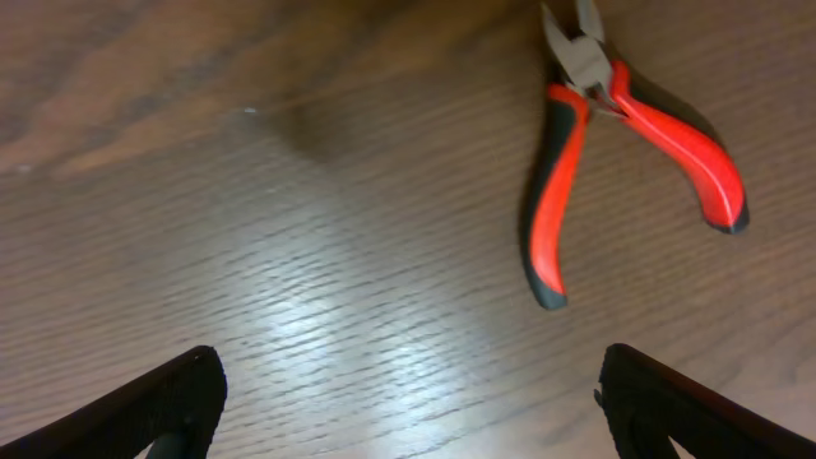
Question: Checking: how far is the red-handled pliers from my camera right now?
[A] 6.9 cm [B] 13.2 cm [C] 25.4 cm
Answer: B

Question: Where does the red-handled pliers sit laterally compared with the fingertips?
[A] right by 6.3 cm [B] left by 6.3 cm
Answer: A

